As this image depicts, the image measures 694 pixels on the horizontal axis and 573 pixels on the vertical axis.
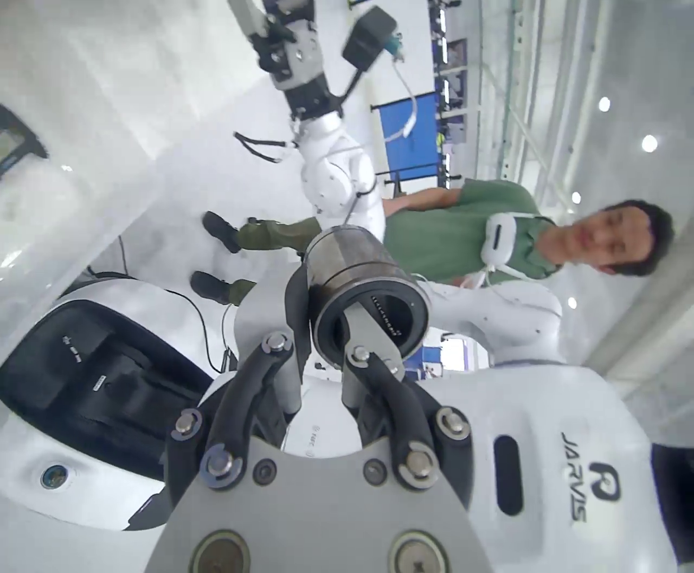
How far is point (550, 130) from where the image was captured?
4120 millimetres

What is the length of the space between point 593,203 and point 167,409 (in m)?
5.706

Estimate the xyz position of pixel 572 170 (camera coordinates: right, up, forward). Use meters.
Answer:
(4.064, 1.975, 4.035)

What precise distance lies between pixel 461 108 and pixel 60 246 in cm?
601.4

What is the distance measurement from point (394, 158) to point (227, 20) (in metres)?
4.421

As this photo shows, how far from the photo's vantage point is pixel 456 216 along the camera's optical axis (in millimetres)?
900

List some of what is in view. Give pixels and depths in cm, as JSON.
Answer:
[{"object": "dark metal cylinder", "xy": [368, 271], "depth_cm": 11.6}]

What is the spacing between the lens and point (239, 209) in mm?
1535

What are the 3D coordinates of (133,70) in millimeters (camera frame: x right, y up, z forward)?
(-238, 267, 291)

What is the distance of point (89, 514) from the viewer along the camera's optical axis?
530 millimetres

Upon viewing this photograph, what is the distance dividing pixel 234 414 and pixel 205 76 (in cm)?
52.1

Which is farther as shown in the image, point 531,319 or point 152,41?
point 531,319

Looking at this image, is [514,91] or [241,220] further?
[514,91]

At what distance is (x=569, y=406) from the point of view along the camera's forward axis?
10.82 inches

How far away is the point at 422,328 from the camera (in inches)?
4.99

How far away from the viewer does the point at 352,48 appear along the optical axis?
236 millimetres

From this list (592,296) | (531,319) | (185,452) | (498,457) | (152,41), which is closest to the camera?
(185,452)

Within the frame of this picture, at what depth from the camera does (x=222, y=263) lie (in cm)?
139.6
